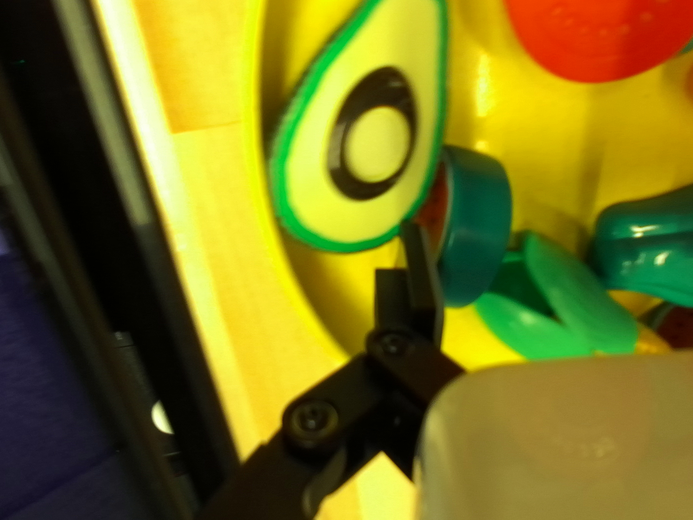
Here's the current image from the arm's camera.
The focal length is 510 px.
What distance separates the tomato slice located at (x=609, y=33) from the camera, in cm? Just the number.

11.8

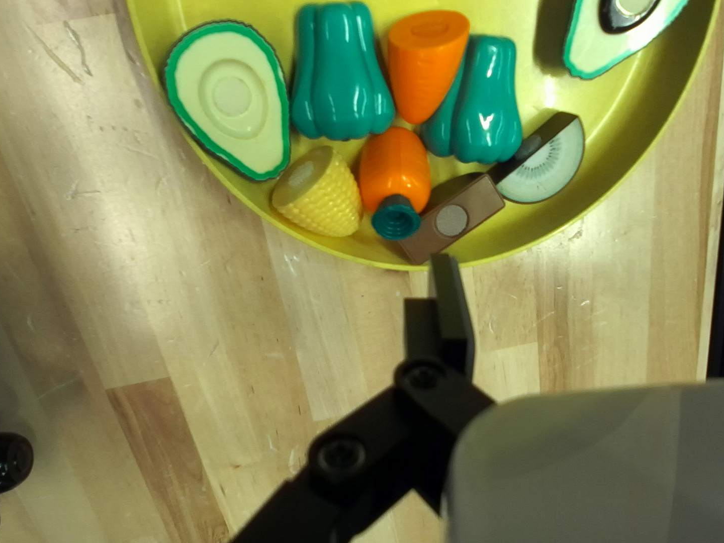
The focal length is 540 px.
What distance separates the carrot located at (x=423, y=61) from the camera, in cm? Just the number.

22.0

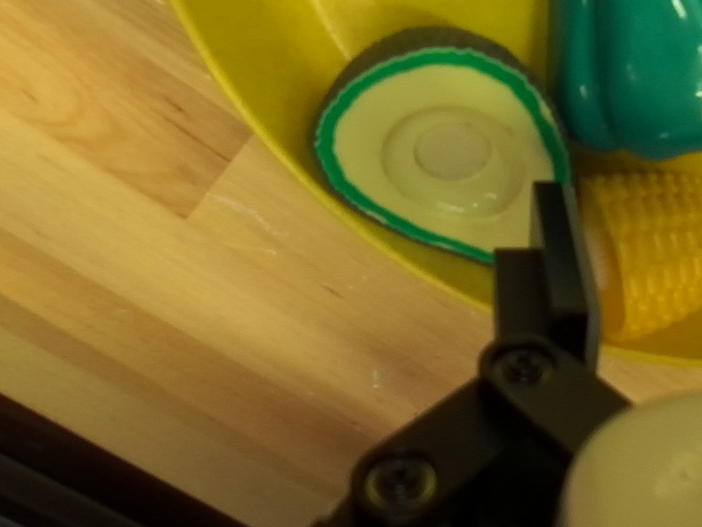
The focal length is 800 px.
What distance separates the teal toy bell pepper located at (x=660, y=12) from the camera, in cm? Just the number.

13.5

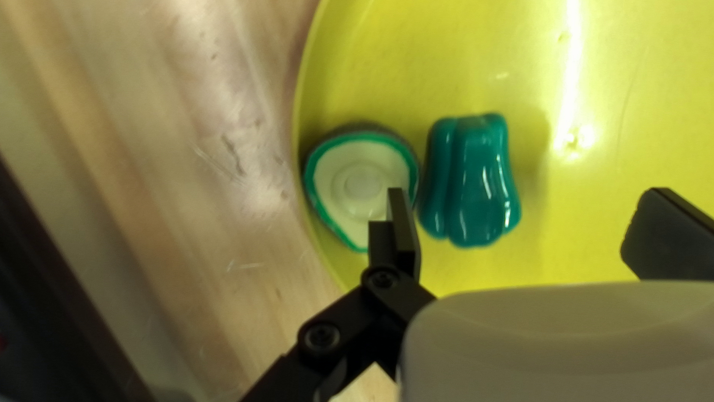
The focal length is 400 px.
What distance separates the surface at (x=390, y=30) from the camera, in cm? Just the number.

16.0

